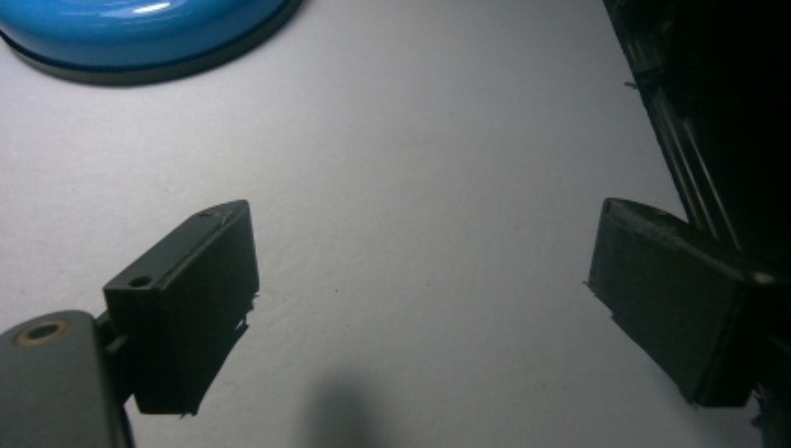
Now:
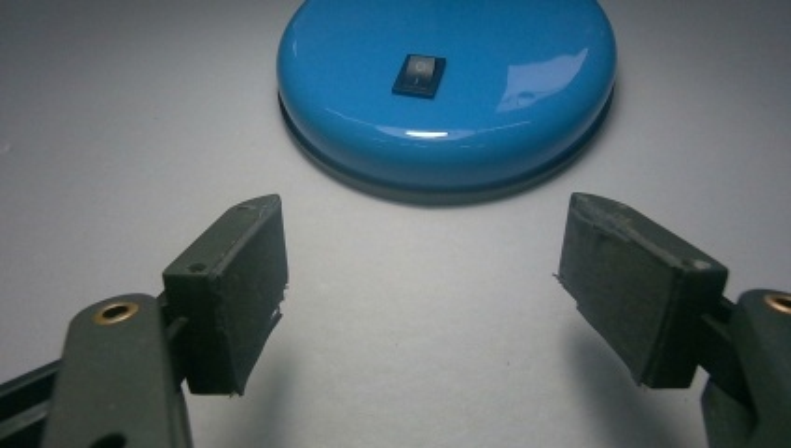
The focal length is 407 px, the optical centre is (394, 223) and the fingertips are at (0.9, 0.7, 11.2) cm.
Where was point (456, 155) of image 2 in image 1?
[168, 27]
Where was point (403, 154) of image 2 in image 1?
[123, 33]
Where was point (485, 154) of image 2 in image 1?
[192, 20]
